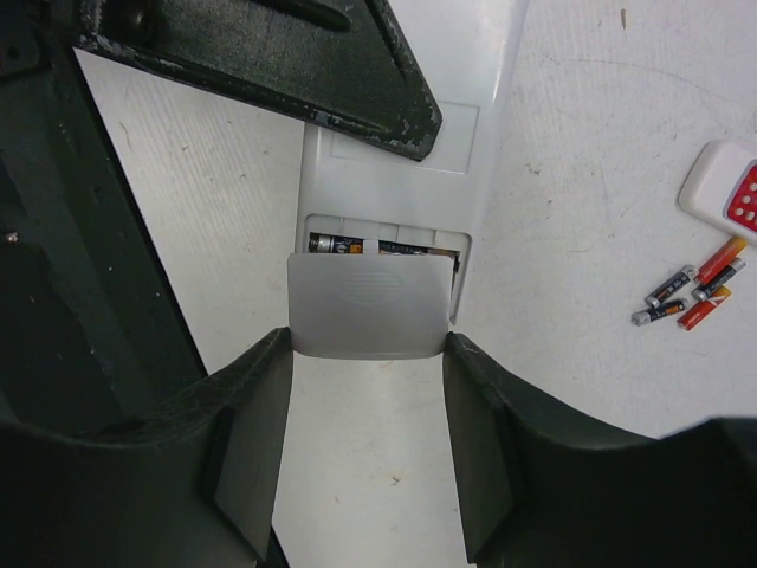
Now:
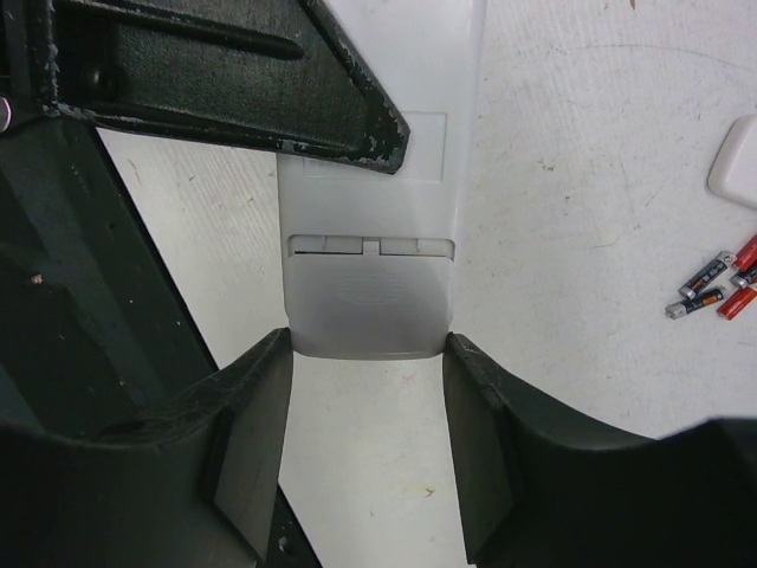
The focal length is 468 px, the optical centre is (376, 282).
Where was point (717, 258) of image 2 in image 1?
[681, 271]
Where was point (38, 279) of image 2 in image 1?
[13, 238]
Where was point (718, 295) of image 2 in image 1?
[680, 306]
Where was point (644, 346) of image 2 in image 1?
[609, 349]
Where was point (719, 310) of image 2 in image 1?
[680, 320]
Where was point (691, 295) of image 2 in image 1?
[656, 304]
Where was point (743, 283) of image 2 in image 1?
[703, 296]
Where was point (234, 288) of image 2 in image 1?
[218, 263]
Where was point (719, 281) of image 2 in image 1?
[682, 292]
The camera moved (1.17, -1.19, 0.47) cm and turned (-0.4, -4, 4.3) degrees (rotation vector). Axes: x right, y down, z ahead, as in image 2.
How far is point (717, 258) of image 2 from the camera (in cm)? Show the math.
In image 1: (681, 271)
Lens distortion: small
With the camera's turn undone = (681, 271) rotated by (0.4, 4, -4.3) degrees = (728, 242)
Disparity in y = 242 - 258 = -16 px
Pixels from centre = 242 - 282 = -40 px
Depth = (focal length * move down - pixels from centre * move ahead) / disparity = (468 * (-1.19) - (-40) * 0.47) / (-16) = (-556.92 - (-18.8)) / (-16) = -538.12 / (-16) = 33.6 cm
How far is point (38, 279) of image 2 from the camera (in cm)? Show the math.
In image 1: (13, 238)
Lens distortion: small
With the camera's turn undone = (13, 238) rotated by (0.4, 4, -4.3) degrees = (60, 262)
Disparity in x = 60 - 38 = 22 px
Pixels from centre = 60 - 376 = -316 px
Depth = (focal length * move right - pixels from centre * move ahead) / disparity = (468 * 1.17 - (-316) * 0.47) / 22 = (547.56 - (-148.52)) / 22 = 696.08 / 22 = 31.6 cm
